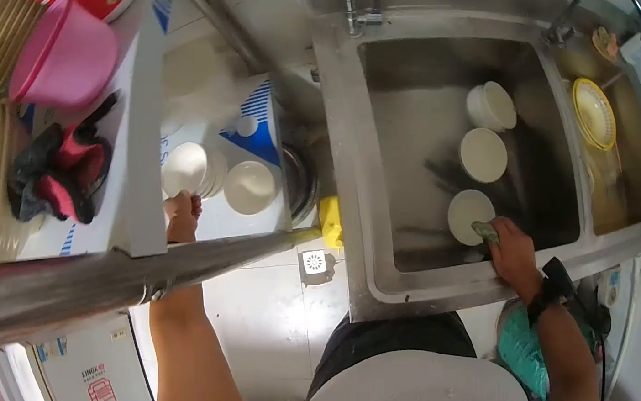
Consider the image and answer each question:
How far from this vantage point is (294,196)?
0.918m

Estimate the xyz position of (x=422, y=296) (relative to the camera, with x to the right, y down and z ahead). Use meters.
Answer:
(0.164, 0.148, 0.406)

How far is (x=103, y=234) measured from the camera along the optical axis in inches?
6.99

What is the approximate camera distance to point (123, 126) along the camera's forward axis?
0.182 meters

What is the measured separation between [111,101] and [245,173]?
1.326 feet

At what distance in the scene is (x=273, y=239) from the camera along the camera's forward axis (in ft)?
1.550

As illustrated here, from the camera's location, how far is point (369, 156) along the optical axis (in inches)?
17.33

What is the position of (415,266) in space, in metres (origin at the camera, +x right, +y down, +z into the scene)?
(0.167, 0.111, 0.462)

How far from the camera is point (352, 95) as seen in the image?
0.455m

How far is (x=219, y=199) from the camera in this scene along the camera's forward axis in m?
0.576

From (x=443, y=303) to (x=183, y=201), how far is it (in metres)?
0.489

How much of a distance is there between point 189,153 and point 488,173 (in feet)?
2.166

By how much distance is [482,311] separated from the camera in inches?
49.41

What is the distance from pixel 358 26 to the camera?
447 mm

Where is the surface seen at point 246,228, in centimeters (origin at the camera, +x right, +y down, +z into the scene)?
(-15.9, 6.0, 58.5)
